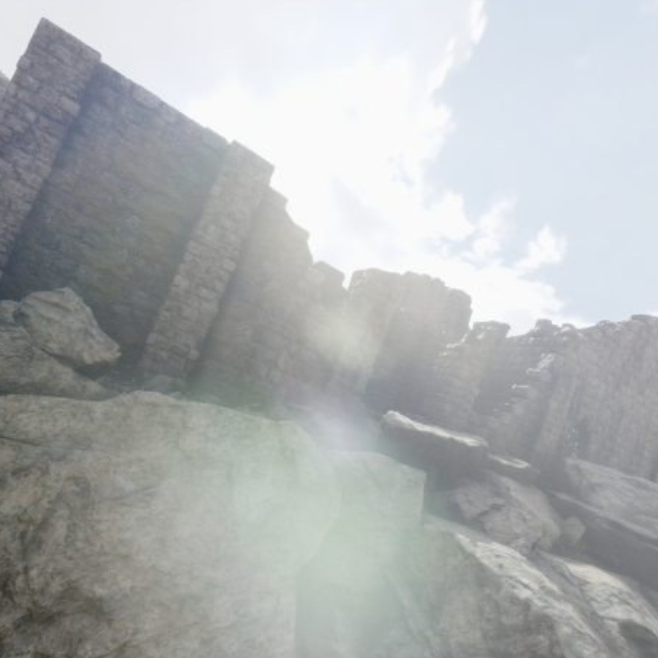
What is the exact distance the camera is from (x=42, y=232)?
1167cm

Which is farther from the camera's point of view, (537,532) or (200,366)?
(200,366)

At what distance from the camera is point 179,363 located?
1260 cm

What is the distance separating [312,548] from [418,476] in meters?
3.56

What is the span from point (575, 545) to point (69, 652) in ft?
45.9

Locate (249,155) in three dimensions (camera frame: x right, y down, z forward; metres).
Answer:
(-2.16, -4.70, 13.54)

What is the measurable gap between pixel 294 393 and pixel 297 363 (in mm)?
957

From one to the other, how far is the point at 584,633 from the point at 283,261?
1155cm

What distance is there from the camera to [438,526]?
950 centimetres

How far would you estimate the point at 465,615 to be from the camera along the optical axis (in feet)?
26.0

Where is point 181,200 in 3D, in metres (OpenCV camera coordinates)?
(-3.92, -3.35, 13.01)

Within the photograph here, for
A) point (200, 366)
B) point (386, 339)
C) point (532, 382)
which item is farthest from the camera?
point (386, 339)

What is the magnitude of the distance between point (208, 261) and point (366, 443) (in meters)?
6.58

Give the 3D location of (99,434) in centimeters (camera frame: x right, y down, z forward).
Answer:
(-404, 190, 819)

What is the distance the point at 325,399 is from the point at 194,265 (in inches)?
216

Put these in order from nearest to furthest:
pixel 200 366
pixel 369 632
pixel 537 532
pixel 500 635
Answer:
1. pixel 500 635
2. pixel 369 632
3. pixel 537 532
4. pixel 200 366

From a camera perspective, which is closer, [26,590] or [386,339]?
[26,590]

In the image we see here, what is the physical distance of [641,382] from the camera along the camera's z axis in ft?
73.8

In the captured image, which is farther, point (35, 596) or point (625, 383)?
point (625, 383)

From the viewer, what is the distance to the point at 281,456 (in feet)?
29.6

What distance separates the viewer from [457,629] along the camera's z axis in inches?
306

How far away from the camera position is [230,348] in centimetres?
1350

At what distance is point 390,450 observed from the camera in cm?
1186
